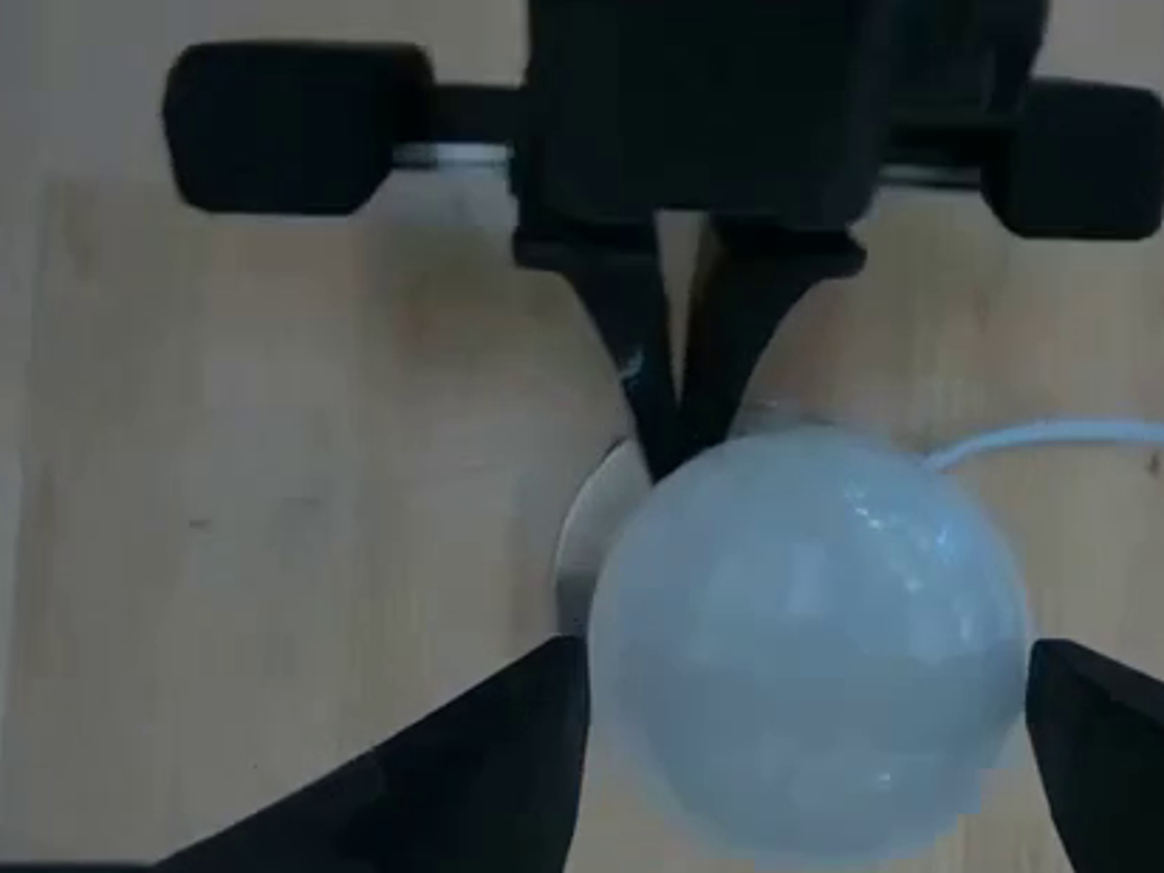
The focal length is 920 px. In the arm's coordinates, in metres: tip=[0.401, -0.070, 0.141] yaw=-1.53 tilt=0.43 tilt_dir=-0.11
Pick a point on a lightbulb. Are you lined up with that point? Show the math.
Lightbulb: pixel (806, 608)
Where the gripper would land: (797, 659)
Error right in the picture: about 0.001 m
Error up in the picture: about 0.006 m
Picture right, in the arm's axes = (cos(yaw), sin(yaw)) = (cos(-1.53), sin(-1.53)) = (0.041, -0.999)
Picture up, in the arm's axes = (-sin(yaw), cos(yaw)) = (0.999, 0.041)
Move = error right * picture right + error up * picture up = 0.001 * (0.041, -0.999) + 0.006 * (0.999, 0.041) = (0.006, -0.001) m
Goal = tip + move = (0.401, -0.070) + (0.006, -0.001) = (0.407, -0.071) m
Distance to move = sqrt(0.006^2 + (-0.001)^2) = 0.006 m
Lined up (within 0.02 m)? 0.006 < 0.02, so yes
